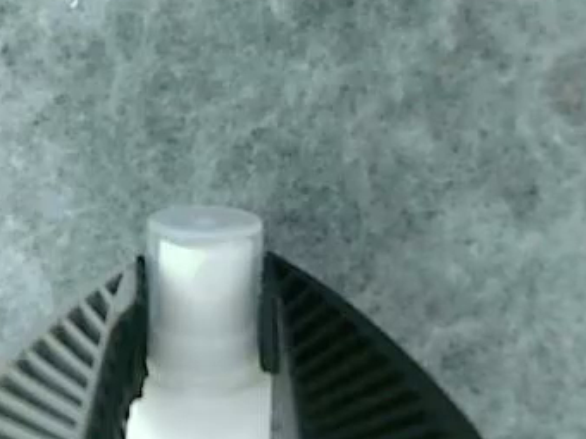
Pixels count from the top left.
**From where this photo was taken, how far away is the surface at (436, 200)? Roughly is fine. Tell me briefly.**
Its depth is about 12 centimetres.

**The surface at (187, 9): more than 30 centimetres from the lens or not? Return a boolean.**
False

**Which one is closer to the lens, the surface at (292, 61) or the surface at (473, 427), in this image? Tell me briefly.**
The surface at (473, 427) is closer to the camera.

